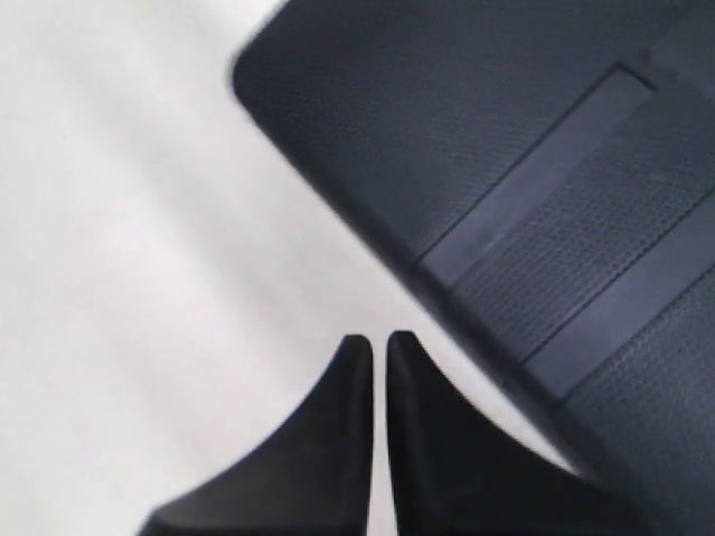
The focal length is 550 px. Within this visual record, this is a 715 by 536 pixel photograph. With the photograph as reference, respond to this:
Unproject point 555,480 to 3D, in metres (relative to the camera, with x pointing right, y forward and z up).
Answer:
(0.022, 0.063, -0.023)

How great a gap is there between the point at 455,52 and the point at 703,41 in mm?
88

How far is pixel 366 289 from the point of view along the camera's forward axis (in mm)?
217

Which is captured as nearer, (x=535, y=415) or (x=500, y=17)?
(x=535, y=415)

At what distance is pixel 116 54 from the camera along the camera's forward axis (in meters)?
0.288

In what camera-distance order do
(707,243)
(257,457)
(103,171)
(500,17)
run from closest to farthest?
(257,457), (707,243), (500,17), (103,171)

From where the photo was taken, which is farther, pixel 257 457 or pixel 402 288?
pixel 402 288

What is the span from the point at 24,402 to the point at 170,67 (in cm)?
17.3

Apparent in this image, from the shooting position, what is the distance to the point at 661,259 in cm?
18.6

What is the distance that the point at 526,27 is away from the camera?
0.714 feet

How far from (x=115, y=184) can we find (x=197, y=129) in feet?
0.163

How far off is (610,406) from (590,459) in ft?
0.059

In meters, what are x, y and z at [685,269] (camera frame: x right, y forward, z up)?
(0.108, 0.183, 0.000)

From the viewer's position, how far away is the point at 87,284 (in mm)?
262

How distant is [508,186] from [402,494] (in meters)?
0.143

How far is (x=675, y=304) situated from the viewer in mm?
183

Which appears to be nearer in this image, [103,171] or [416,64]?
[416,64]

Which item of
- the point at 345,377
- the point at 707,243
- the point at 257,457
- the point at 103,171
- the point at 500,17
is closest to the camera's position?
the point at 257,457

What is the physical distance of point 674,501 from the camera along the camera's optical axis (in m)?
0.172

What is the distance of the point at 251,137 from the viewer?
25.0cm

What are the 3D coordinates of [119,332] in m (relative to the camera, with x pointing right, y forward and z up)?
(-0.107, 0.250, -0.029)

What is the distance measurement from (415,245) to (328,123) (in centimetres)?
6.8

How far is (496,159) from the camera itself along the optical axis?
0.211 m
